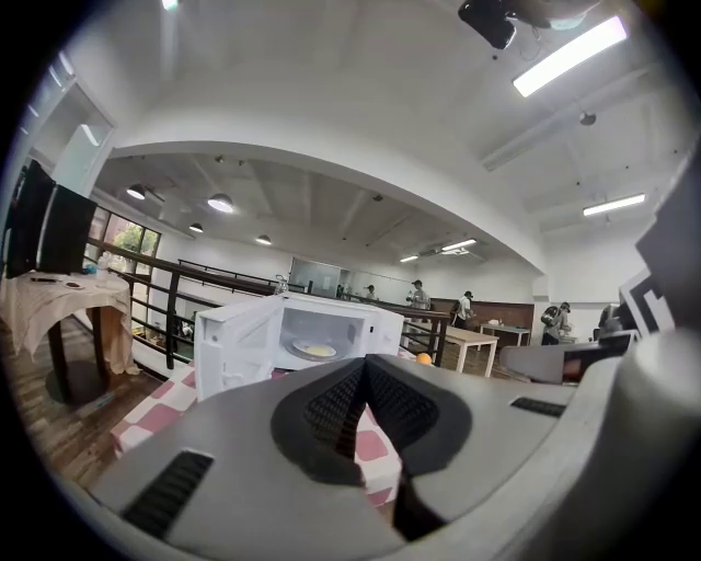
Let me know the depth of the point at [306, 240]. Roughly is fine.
approximately 5.2 metres

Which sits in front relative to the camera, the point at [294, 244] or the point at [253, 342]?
the point at [253, 342]

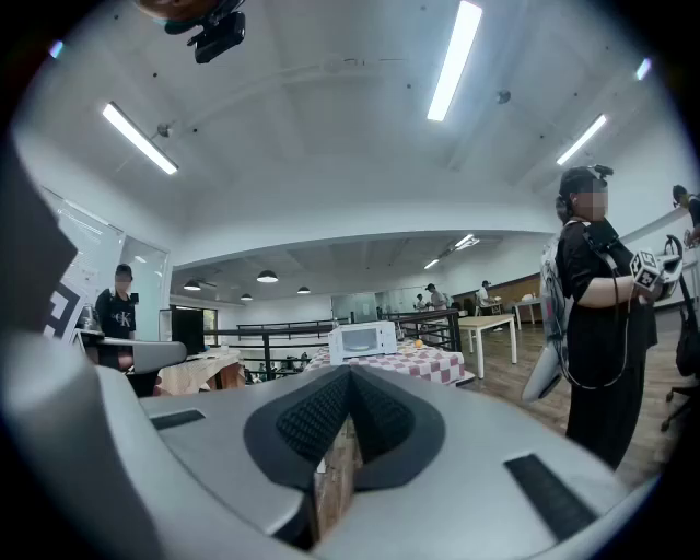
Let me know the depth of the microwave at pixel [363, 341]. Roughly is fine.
approximately 1.4 metres

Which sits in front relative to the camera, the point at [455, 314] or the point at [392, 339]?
the point at [392, 339]

